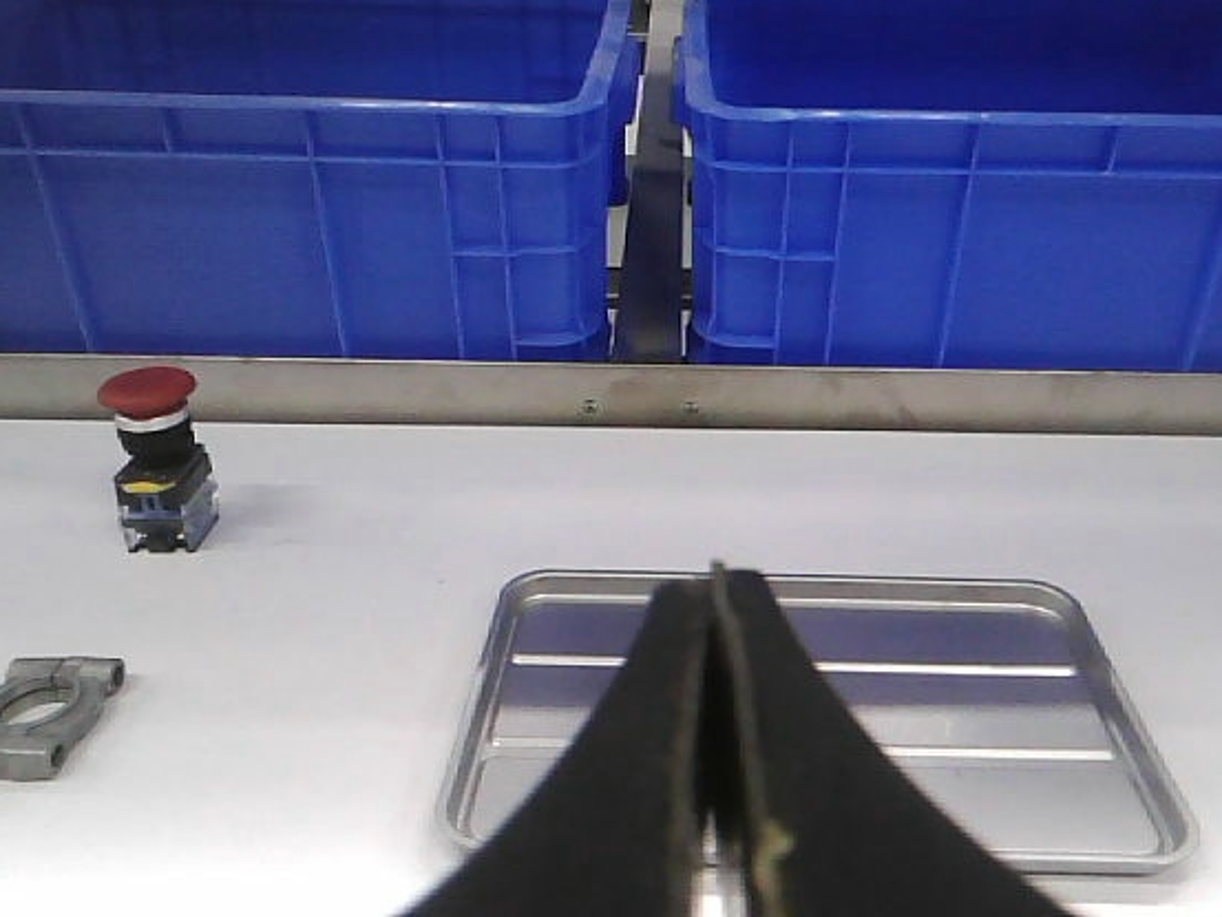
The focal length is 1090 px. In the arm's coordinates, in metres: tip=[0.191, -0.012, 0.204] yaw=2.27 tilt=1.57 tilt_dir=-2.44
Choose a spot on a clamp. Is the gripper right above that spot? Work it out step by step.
Clamp: pixel (27, 750)
Going straight down, the gripper lands: below the picture
Error right in the picture: about -0.218 m
Error up in the picture: about 0.190 m
Picture right, in the arm's axes = (cos(yaw), sin(yaw)) = (cos(2.27), sin(2.27)) = (-0.644, 0.765)
Picture up, in the arm's axes = (-sin(yaw), cos(yaw)) = (-0.765, -0.644)
Move = error right * picture right + error up * picture up = -0.218 * (-0.644, 0.765) + 0.190 * (-0.765, -0.644) = (-0.005, -0.289) m
New position = tip + move = (0.191, -0.012) + (-0.005, -0.289) = (0.186, -0.301) m
Distance to move = sqrt((-0.005)^2 + (-0.289)^2) = 0.289 m
Lined up (within 0.02 m)? 0.289 >= 0.02, so no
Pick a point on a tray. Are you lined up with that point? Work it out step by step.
Tray: pixel (986, 686)
Going straight down, the gripper lands: below the picture
Error right in the picture: about 0.107 m
Error up in the picture: about 0.243 m
Picture right, in the arm's axes = (cos(yaw), sin(yaw)) = (cos(2.27), sin(2.27)) = (-0.644, 0.765)
Picture up, in the arm's axes = (-sin(yaw), cos(yaw)) = (-0.765, -0.644)
Move = error right * picture right + error up * picture up = 0.107 * (-0.644, 0.765) + 0.243 * (-0.765, -0.644) = (-0.255, -0.075) m
New position = tip + move = (0.191, -0.012) + (-0.255, -0.075) = (-0.064, -0.087) m
Distance to move = sqrt((-0.255)^2 + (-0.075)^2) = 0.266 m
Lined up (within 0.02 m)? 0.266 >= 0.02, so no
